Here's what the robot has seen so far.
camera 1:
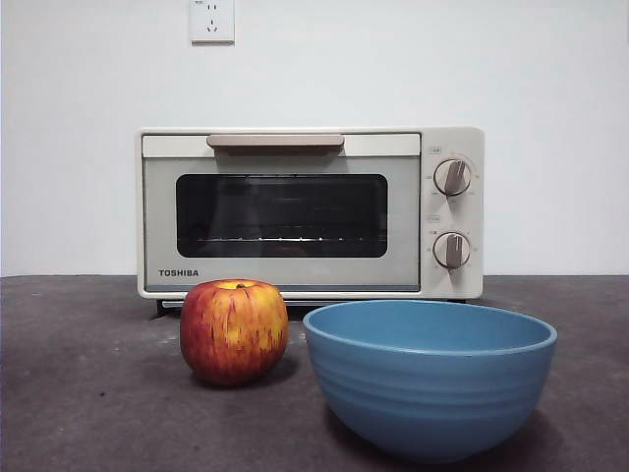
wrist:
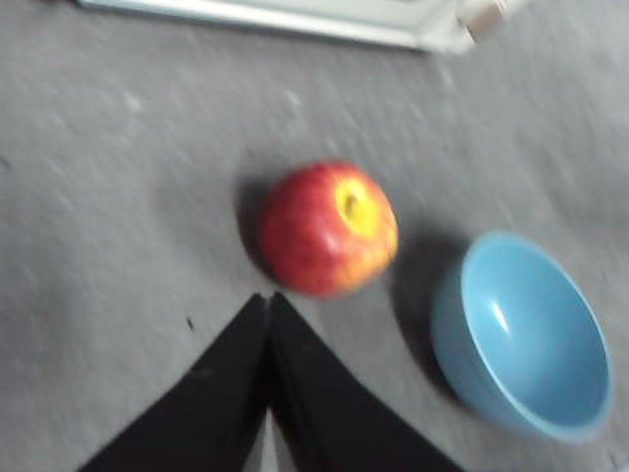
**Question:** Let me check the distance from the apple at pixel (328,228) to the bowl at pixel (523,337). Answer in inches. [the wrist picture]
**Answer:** 7.8

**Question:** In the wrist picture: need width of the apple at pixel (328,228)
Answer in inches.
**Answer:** 3.1

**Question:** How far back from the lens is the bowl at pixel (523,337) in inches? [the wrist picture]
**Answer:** 16.3

